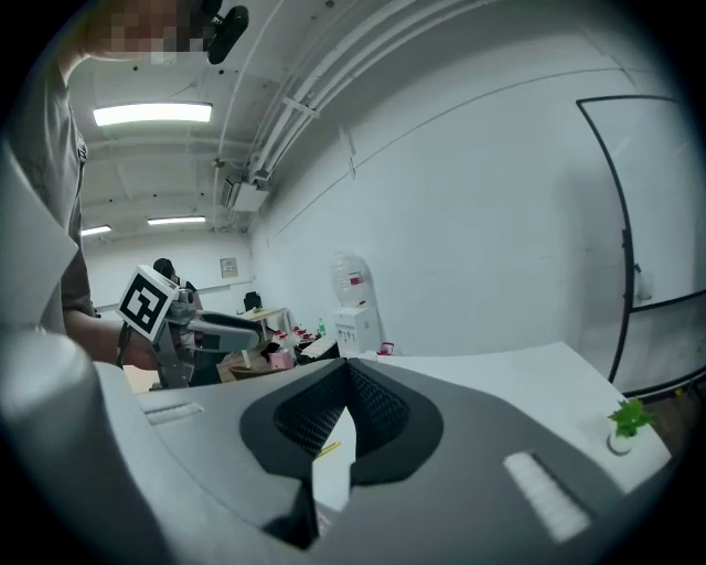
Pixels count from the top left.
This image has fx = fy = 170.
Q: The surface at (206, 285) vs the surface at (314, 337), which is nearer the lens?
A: surface at (314, 337)
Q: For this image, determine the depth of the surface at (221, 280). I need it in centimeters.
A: 392
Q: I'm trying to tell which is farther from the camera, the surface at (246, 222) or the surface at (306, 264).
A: surface at (246, 222)
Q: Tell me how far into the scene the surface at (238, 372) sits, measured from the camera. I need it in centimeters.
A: 86
